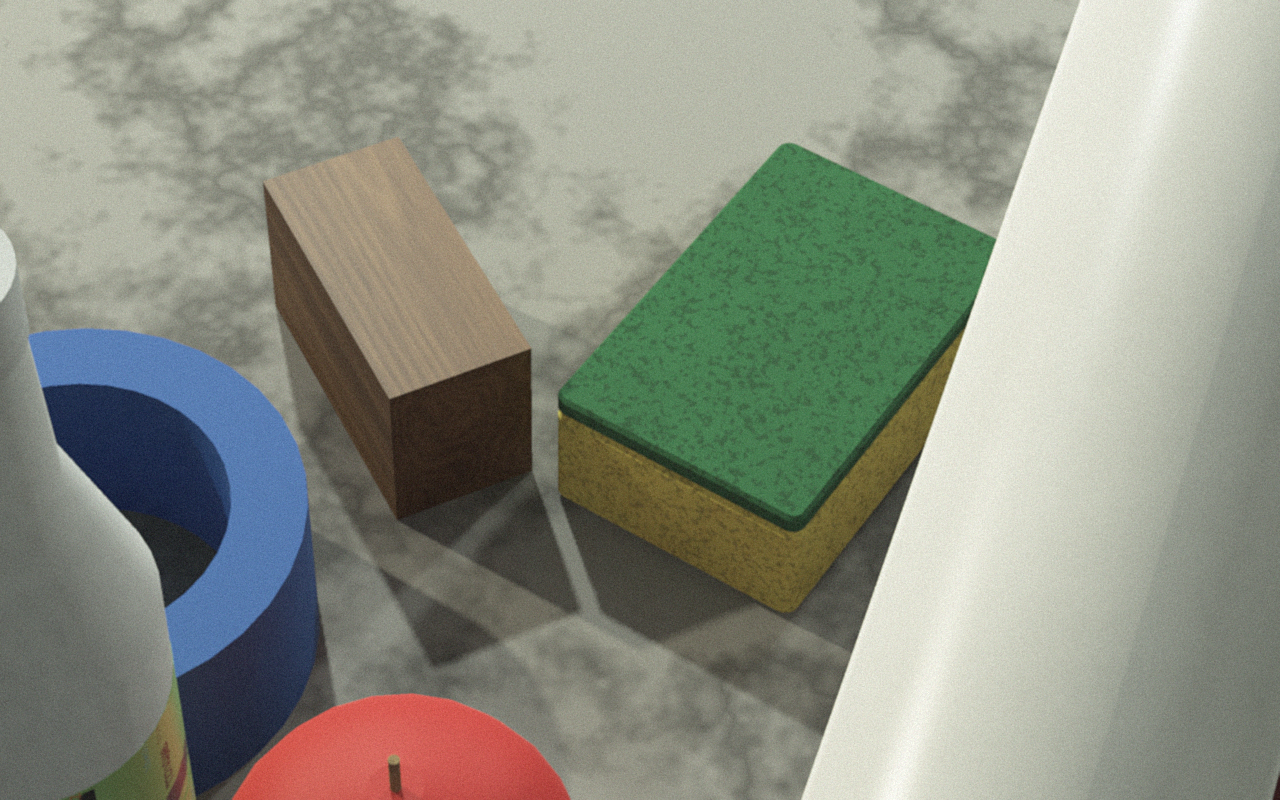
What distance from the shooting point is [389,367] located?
741 millimetres

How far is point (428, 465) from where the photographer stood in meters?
0.760

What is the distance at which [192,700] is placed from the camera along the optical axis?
2.263 ft

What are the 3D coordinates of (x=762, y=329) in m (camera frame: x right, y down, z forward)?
(0.030, -0.017, 0.762)

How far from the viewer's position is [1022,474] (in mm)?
436

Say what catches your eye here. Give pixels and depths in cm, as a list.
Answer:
- block (400,327): 74.9 cm

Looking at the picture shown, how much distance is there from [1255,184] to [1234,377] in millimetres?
34

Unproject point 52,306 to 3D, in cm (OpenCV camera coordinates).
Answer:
(-15.5, -2.5, 81.4)

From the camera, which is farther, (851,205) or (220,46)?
(220,46)

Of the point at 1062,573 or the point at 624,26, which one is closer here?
the point at 1062,573

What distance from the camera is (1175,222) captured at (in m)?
0.455

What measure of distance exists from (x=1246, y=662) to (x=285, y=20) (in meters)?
0.517

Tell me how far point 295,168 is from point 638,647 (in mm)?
186

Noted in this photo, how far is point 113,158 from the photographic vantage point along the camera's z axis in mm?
850

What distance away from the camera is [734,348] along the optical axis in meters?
0.758

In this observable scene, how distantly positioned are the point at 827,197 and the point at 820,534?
98 millimetres

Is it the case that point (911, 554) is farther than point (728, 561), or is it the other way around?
point (728, 561)

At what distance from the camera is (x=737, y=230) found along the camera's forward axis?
0.784 metres
